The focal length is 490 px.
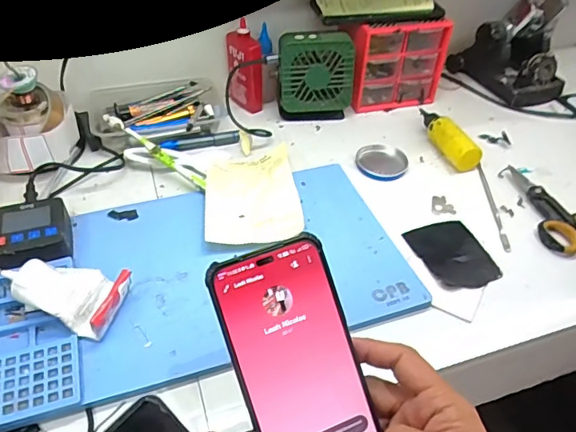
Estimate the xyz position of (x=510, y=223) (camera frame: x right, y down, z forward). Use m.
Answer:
(0.249, 0.009, 0.554)

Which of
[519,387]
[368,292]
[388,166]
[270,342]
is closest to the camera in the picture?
[270,342]

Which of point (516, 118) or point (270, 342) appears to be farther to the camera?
point (516, 118)

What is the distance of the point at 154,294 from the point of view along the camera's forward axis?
460mm

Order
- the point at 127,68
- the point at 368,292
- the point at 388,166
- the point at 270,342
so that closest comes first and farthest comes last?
the point at 270,342 → the point at 368,292 → the point at 388,166 → the point at 127,68

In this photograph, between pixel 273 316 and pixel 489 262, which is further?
pixel 489 262

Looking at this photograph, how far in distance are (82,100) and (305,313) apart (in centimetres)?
49.2

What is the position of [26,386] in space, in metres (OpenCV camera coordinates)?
(-0.203, 0.132, 0.381)

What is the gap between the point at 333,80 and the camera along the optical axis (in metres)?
0.67

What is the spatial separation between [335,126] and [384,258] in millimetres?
256

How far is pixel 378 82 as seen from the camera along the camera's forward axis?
28.09 inches

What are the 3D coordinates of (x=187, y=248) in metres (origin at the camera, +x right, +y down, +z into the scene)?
(-0.102, 0.033, 0.499)

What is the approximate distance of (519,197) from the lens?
0.58 m

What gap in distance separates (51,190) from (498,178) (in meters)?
0.54

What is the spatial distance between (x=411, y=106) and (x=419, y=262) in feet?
1.00

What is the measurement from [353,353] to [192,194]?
296mm

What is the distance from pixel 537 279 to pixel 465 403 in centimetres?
24.8

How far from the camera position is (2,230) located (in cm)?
46.9

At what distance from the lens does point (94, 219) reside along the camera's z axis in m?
0.53

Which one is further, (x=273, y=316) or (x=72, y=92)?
(x=72, y=92)

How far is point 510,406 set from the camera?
1.07 metres

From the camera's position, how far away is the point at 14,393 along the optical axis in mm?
377

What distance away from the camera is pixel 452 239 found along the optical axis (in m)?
0.54
